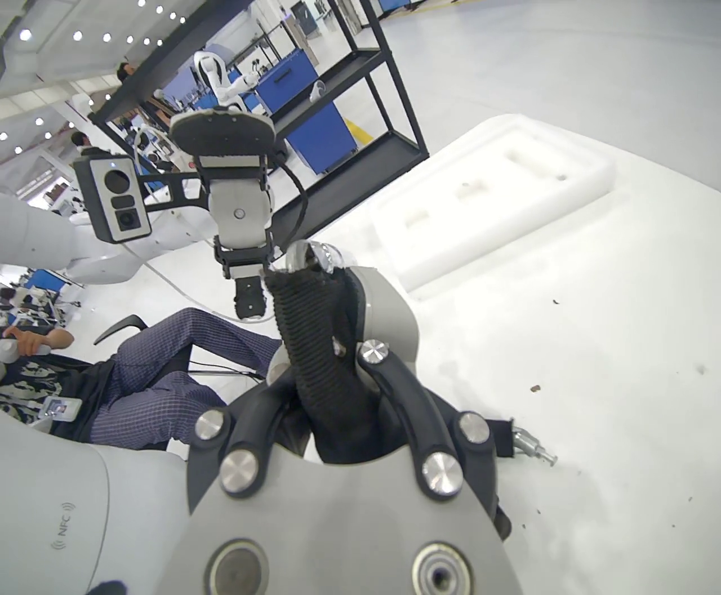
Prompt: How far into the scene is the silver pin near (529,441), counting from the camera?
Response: About 23.1 cm.

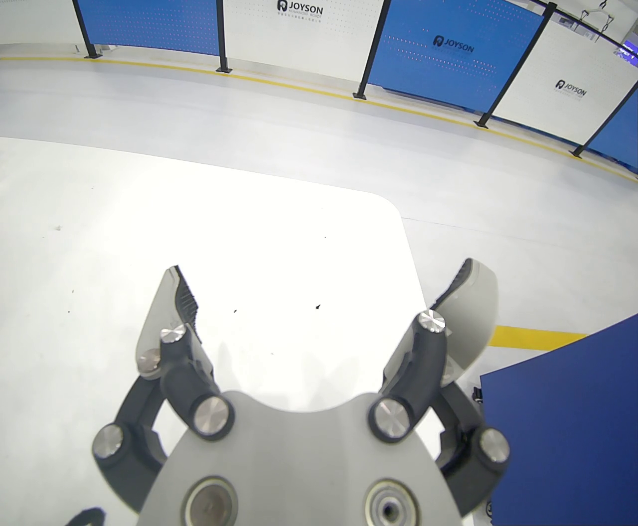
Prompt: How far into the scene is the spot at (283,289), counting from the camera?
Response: About 28.1 cm.

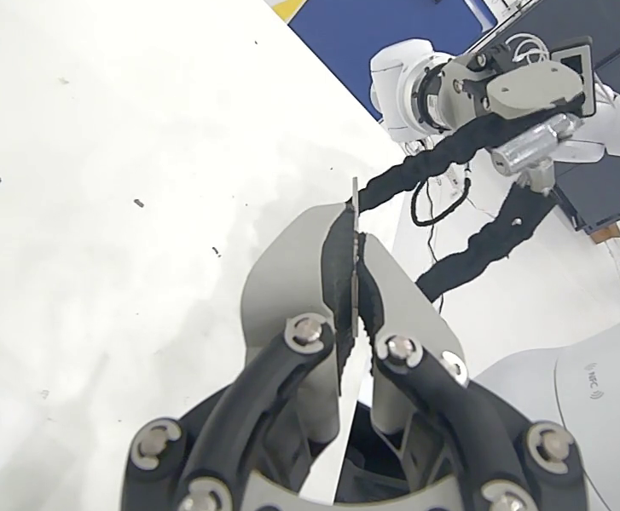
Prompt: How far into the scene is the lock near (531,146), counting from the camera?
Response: About 23.7 cm.

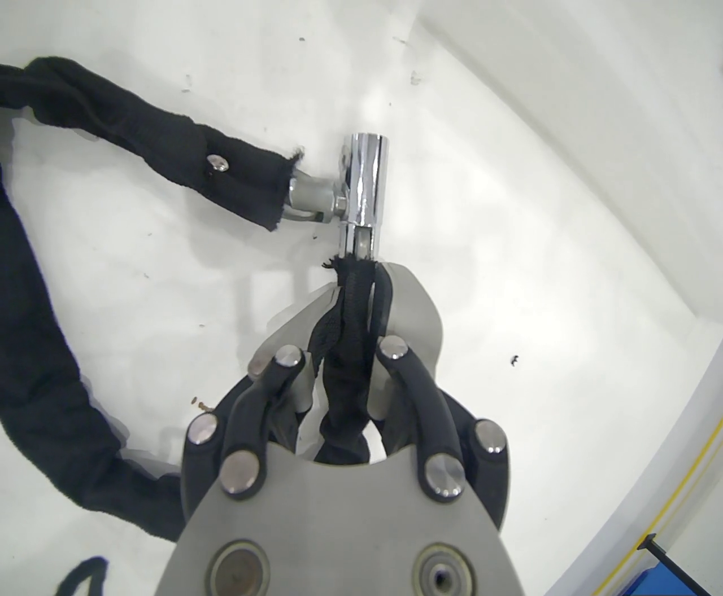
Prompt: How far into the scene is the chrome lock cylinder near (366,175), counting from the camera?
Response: About 9.9 cm.

